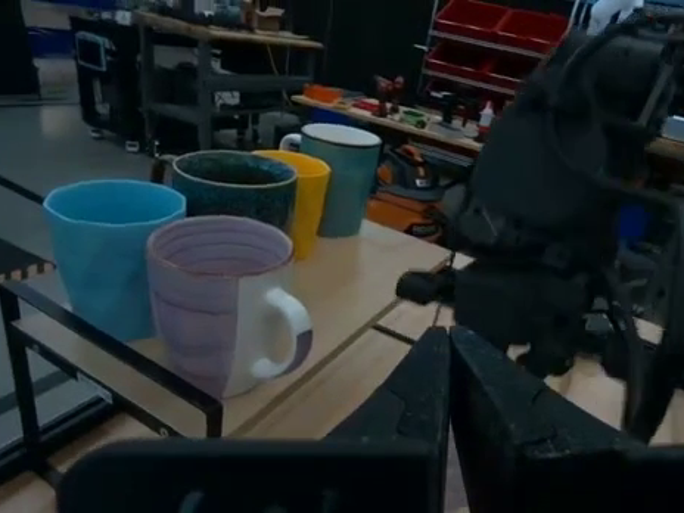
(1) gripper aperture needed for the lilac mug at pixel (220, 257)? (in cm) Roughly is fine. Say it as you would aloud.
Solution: Eight centimetres
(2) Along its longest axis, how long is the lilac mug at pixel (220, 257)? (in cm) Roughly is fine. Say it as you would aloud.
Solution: Twelve centimetres
